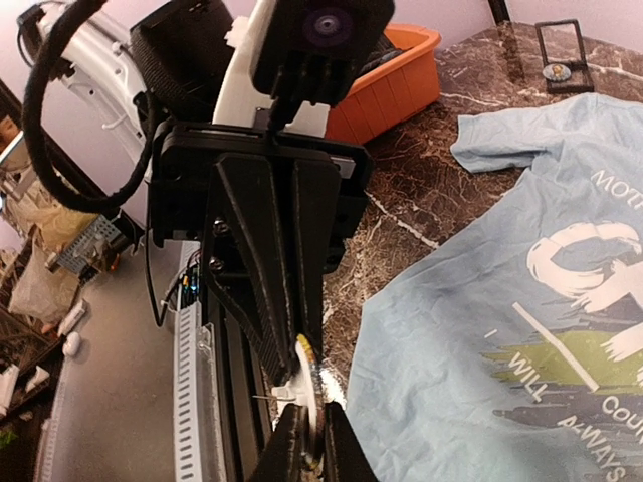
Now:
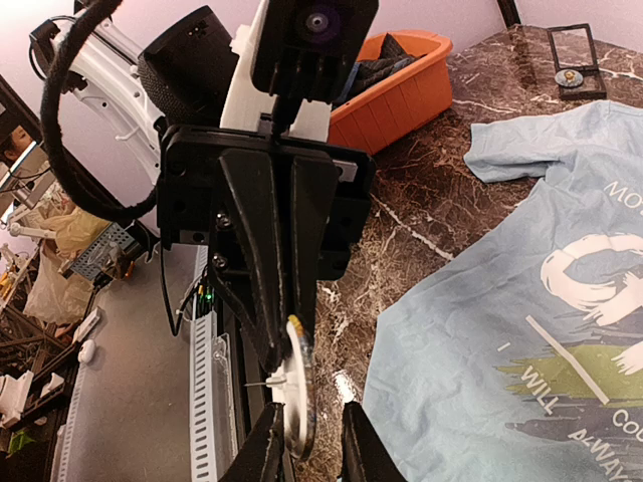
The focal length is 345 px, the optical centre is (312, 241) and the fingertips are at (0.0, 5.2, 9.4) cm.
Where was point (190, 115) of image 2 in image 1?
[181, 98]
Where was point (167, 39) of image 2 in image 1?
[165, 15]
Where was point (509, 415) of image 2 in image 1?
[497, 402]
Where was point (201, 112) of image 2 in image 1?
[194, 96]
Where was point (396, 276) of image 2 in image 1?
[381, 265]
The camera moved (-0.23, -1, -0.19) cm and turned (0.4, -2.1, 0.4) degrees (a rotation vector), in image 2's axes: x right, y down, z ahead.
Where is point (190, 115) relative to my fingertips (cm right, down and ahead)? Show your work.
In image 1: (181, 98)
Lens distortion: too large to triangulate
Estimated depth ≈ 19.2 cm
Right of the camera ≈ -7.4 cm
Down from the camera ≈ -7.7 cm
Offset = (right, down, depth) - fingertips = (-7.4, -7.7, 19.2) - (0.0, 5.2, 9.4) = (-7.4, -12.9, 9.8) cm
Would the fingertips close on that exact spot? no
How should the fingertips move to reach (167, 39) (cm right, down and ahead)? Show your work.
In image 1: (165, 15)
Lens distortion: too large to triangulate
Estimated depth ≈ 16.2 cm
Right of the camera ≈ -8.3 cm
Down from the camera ≈ -11.6 cm
Offset = (right, down, depth) - fingertips = (-8.3, -11.6, 16.2) - (0.0, 5.2, 9.4) = (-8.3, -16.8, 6.8) cm
Would the fingertips close on that exact spot? no
